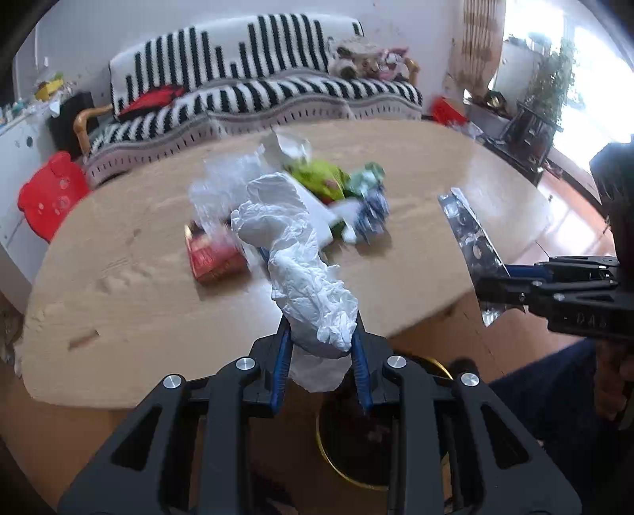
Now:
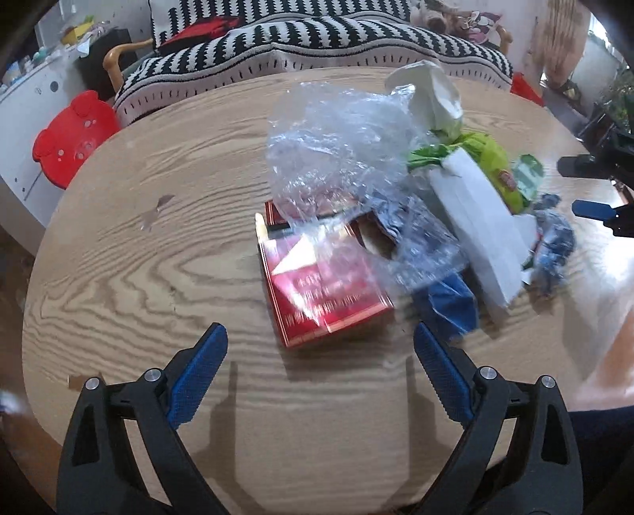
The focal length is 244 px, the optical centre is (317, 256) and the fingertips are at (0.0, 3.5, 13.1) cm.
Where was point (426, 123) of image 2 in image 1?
[279, 165]
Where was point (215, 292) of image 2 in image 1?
[169, 270]
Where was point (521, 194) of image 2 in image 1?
[345, 189]
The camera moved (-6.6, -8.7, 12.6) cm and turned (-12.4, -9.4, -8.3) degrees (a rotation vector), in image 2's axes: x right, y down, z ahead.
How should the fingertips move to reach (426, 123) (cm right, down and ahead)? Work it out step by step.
Match in image 1: (279, 165)
Lens distortion: too large to triangulate
Depth ≈ 16.0 cm
Right of the camera ≈ 8.7 cm
Down from the camera ≈ -10.7 cm
From the fingertips = (right, down, depth) - fingertips = (8.7, -10.7, 16.0) - (0.0, 3.5, 13.1) = (8.7, -14.2, 2.9) cm
Would closing now pinch that exact spot? no
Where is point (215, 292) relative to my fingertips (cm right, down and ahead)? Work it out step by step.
Match in image 1: (169, 270)
Lens distortion: noticeable, but triangulation still works here
With the camera's turn undone = (169, 270) rotated by (12.4, 9.4, 8.3) degrees = (220, 200)
Parallax in y = 200 - 292 = -92 px
Pixels from centre = 200 - 256 = -56 px
Depth = (focal length * move down - pixels from centre * move ahead) / parallax = (244 * (-8.7) - (-56) * 12.6) / (-92) = (-2122.8 - (-705.6)) / (-92) = -1417.2 / (-92) = 15.4 cm
Right of the camera ≈ -6.9 cm
Down from the camera ≈ 2.4 cm
From the fingertips = (right, down, depth) - fingertips = (-6.9, 2.4, 15.4) - (0.0, 3.5, 13.1) = (-6.9, -1.1, 2.3) cm
Would closing now pinch that exact spot? no
